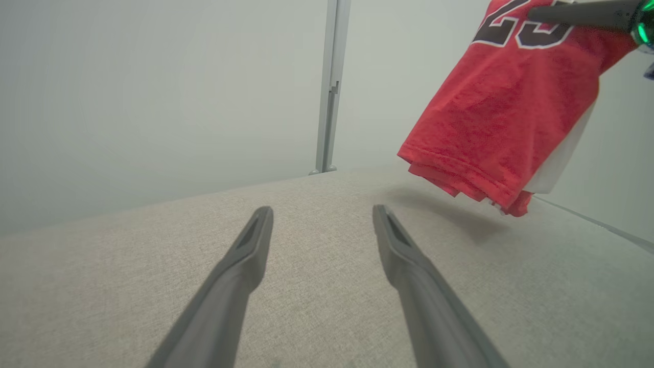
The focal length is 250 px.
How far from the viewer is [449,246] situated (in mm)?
273

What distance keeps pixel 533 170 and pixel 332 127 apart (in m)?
0.59

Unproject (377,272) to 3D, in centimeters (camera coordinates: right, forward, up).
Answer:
(4.6, 22.6, -6.9)

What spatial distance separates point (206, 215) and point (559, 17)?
0.41 m

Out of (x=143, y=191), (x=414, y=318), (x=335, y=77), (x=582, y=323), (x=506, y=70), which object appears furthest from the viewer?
(x=335, y=77)

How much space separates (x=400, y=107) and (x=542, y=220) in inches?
23.40

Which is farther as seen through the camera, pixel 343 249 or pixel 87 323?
pixel 343 249

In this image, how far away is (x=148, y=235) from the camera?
24.9 centimetres

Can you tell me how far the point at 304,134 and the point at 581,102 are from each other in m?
0.59

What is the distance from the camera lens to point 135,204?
0.54m

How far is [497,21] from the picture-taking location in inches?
10.08

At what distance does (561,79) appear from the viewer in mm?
222

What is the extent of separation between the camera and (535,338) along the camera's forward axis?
7.37 inches

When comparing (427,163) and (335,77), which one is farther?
(335,77)

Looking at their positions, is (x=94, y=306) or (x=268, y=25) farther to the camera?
(x=268, y=25)

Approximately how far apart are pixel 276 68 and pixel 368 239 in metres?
0.51

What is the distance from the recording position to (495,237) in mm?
303

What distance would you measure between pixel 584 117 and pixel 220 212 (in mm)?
396

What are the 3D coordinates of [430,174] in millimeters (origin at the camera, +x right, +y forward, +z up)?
(138, 329, 28)

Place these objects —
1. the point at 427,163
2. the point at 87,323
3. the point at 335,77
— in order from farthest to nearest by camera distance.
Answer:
the point at 335,77
the point at 427,163
the point at 87,323

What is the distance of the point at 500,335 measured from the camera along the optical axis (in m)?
0.18

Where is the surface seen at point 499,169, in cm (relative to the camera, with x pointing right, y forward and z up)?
(18.7, 26.5, 2.8)

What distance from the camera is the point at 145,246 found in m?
0.23
